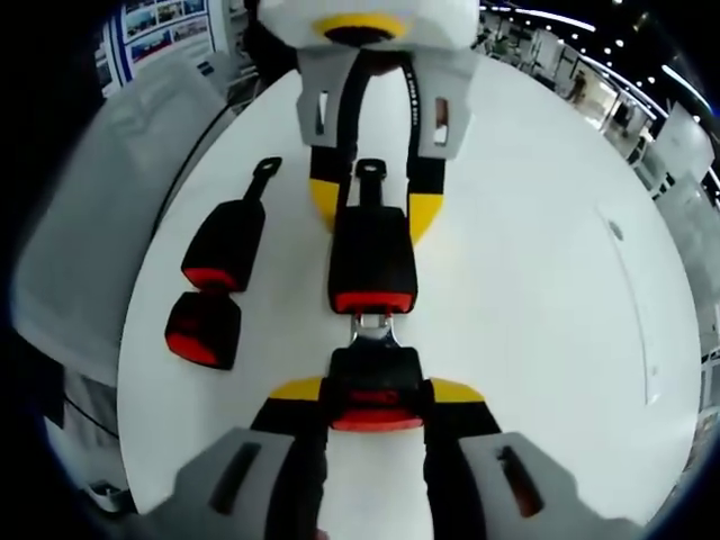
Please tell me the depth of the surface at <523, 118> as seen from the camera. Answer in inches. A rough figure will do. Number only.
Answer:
13
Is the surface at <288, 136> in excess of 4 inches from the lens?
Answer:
Yes
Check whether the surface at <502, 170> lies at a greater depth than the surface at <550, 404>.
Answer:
Yes
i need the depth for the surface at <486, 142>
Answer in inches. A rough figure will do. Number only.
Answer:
10
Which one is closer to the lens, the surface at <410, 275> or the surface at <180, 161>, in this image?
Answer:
surface at <410, 275>
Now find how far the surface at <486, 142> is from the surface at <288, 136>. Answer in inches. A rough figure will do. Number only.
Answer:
10
